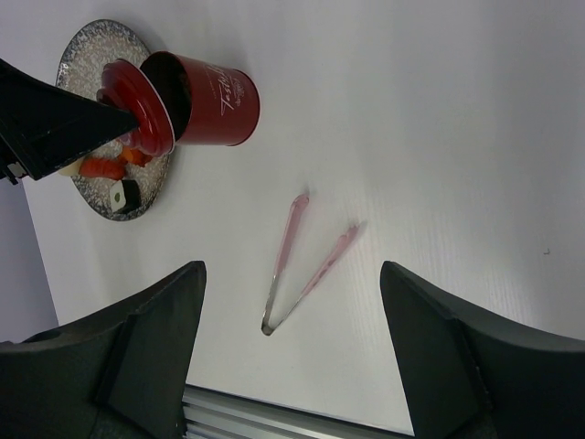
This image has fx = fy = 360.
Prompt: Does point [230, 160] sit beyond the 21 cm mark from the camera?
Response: yes

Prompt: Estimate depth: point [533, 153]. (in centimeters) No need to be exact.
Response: The distance between the lens and point [533, 153] is 27 cm.

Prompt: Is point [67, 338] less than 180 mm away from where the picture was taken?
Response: yes

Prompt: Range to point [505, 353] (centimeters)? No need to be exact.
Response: The distance from the camera to point [505, 353] is 6 cm.

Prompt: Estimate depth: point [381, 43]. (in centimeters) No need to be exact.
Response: The estimated depth of point [381, 43] from the camera is 32 cm.

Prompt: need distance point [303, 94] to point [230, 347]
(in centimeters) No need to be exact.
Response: As the crow flies, point [303, 94] to point [230, 347] is 34 cm.

